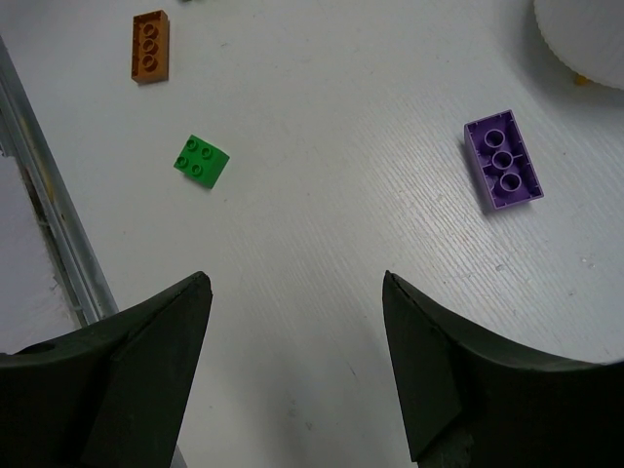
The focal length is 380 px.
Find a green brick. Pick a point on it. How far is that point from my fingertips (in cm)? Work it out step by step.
Where the fingertips would meet: at (296, 282), depth ~ 14.9 cm
Green brick: at (202, 161), depth ~ 31.5 cm
Forward = object depth - fingertip depth = 31.5 - 14.9 = 16.6 cm
Right of the fingertips ~ -8.4 cm
Down from the fingertips ~ -8.1 cm
Total distance = sqrt(forward**2 + right**2 + down**2) = sqrt(16.6**2 + (-8.4)**2 + (-8.1)**2) = 20.3 cm
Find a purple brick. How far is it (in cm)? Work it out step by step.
Location: (499, 156)
Edge pixels: (484, 118), (517, 204)
Span in the image = sqrt((517 - 484)**2 + (204 - 118)**2) = 92 px
Real span ~ 6.3 cm
Distance from the camera = focal length * real span / span in the image = 380 * 6.3 / 92 = 26.0 cm
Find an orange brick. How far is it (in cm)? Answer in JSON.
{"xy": [150, 26], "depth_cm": 35.5}
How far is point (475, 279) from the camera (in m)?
0.270
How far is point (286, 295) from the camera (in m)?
0.301
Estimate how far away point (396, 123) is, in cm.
29.8
